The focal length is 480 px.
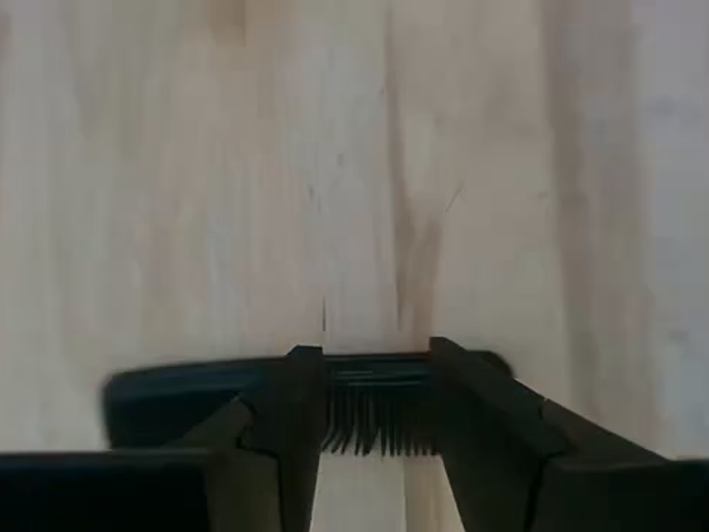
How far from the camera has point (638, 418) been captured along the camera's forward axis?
0.136m

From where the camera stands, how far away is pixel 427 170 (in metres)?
0.152

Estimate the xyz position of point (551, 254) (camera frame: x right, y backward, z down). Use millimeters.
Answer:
(58, -144, -3)

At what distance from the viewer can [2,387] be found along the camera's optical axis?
159mm

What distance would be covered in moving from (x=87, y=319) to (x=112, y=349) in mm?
14

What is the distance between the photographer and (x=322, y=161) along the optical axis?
0.512 ft

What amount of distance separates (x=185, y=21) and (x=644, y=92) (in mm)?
153

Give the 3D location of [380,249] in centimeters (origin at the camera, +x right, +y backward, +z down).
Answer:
(0.8, -15.0, -0.5)

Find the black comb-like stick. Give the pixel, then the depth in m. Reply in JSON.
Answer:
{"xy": [361, 398], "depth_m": 0.143}

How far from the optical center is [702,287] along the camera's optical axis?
0.139 m

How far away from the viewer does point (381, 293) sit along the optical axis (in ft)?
0.487

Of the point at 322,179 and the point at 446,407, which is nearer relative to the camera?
the point at 446,407

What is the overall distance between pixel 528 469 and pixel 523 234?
0.095 m

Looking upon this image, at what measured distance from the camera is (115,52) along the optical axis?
170mm

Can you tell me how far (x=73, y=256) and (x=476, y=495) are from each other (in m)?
0.151

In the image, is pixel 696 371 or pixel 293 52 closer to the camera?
pixel 696 371

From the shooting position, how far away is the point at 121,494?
1.40 inches

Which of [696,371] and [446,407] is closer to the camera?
[446,407]
